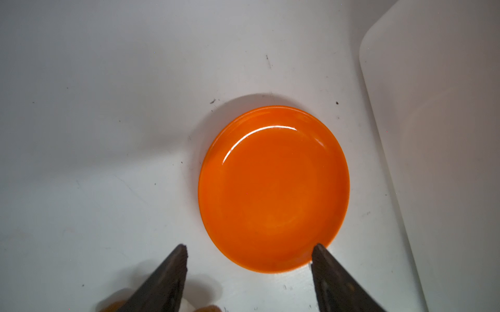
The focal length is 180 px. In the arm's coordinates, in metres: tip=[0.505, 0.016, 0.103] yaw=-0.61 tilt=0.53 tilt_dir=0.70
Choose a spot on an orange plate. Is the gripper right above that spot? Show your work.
Orange plate: at (273, 183)
Going straight down, the gripper lands at: (235, 211)
Offset right in the image ≈ 0.039 m
Offset up in the image ≈ 0.024 m
Image right, in the arm's axes = (cos(yaw), sin(yaw)) = (cos(-0.61), sin(-0.61)) = (0.820, -0.573)
Image up, in the arm's axes = (-sin(yaw), cos(yaw)) = (0.573, 0.820)
Move = offset right × image right + offset up × image up = 0.039 × (0.820, -0.573) + 0.024 × (0.573, 0.820) = (0.046, -0.003) m
Goal = tip + move = (0.505, 0.016) + (0.046, -0.003) = (0.551, 0.013) m
Length of the move = √(0.046² + (-0.003)²) = 0.046 m
Lined up (within 0.02 m)? 0.046 ≥ 0.02, so no
